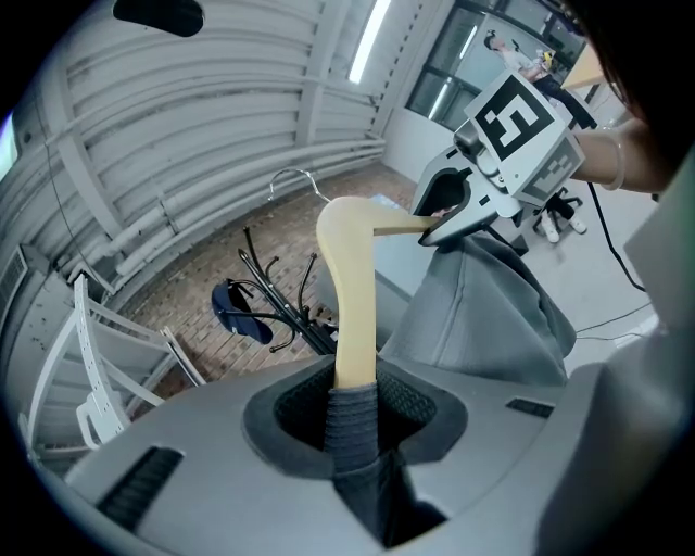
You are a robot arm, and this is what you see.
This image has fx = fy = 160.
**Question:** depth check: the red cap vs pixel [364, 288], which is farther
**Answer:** I don't see a red cap.

**Question:** ok so the dark blue cap and pixel [483, 198], which one is further away from the camera in this shot
**Answer:** The dark blue cap, it's more distant.

